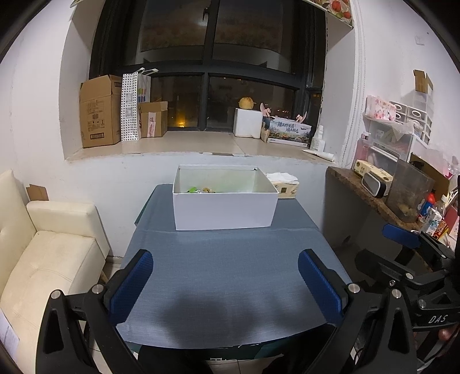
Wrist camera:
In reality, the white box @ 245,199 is 28.0 centimeters wide.
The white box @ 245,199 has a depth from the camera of 46.1 centimeters.
